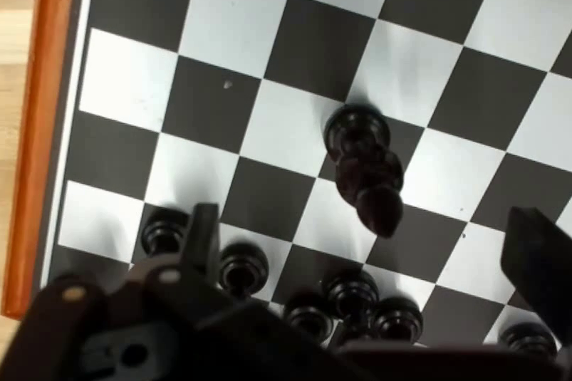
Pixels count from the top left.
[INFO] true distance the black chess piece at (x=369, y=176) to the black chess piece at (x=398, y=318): 0.12 metres
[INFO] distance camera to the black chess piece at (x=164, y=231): 0.26 metres
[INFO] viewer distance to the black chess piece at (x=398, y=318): 0.27 metres
